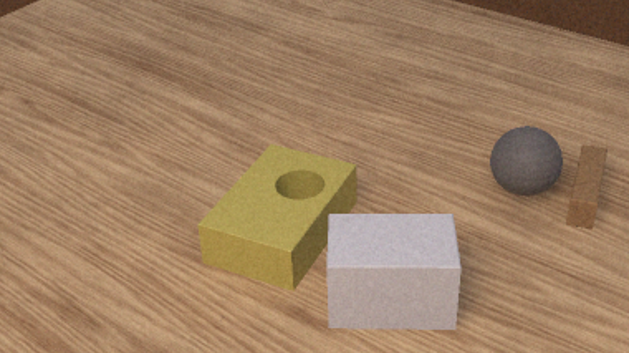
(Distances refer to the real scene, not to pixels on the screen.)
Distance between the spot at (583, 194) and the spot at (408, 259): 13 cm
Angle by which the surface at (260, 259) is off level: 90°
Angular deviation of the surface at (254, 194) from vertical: 90°
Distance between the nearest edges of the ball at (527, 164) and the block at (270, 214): 8 cm
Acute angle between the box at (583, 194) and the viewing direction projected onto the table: 21°
